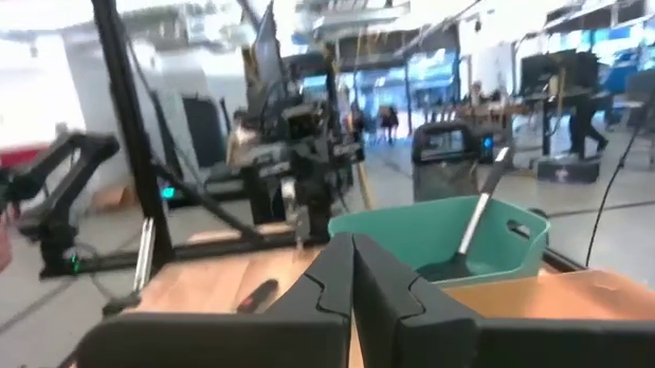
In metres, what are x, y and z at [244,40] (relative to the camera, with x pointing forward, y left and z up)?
(4.729, 1.142, 1.980)

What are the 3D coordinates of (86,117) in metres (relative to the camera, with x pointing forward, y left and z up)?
(4.117, 2.946, 0.807)

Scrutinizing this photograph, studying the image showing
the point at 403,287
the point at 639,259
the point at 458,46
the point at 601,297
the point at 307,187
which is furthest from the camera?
the point at 458,46

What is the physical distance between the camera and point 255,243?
0.780m

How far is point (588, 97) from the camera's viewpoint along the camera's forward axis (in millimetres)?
3737

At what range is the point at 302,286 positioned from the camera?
6.9 centimetres

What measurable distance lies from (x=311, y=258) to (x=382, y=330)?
64.4cm

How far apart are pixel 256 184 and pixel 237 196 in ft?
0.268

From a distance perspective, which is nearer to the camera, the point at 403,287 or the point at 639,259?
the point at 403,287

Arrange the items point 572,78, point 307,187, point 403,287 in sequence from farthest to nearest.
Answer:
point 572,78, point 307,187, point 403,287

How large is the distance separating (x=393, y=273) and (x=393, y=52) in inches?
208.06

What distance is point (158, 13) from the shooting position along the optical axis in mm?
4359

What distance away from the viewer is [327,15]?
4807mm

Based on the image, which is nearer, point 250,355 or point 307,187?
point 250,355

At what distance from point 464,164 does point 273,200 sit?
763mm

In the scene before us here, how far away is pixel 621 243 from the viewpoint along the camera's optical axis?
225.9 cm

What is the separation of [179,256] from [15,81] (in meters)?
4.581

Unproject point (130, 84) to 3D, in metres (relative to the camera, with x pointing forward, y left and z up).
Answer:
(0.689, 0.401, 0.203)

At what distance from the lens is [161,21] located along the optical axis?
4.388 m

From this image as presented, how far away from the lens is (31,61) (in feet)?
12.589

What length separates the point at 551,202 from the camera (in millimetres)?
3183

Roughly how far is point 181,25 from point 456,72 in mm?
3812

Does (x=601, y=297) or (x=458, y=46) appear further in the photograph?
(x=458, y=46)
